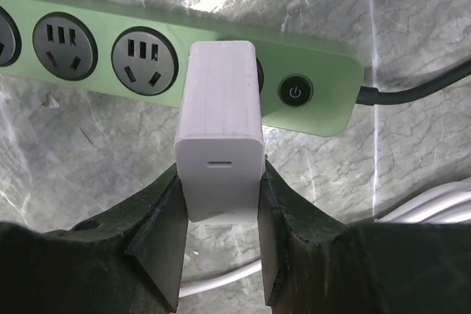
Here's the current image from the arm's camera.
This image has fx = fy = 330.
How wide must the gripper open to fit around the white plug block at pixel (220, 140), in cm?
2.7 centimetres
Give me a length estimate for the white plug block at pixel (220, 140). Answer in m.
0.075 metres
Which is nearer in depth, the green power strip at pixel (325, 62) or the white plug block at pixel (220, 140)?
The white plug block
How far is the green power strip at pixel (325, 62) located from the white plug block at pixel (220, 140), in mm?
81 millimetres
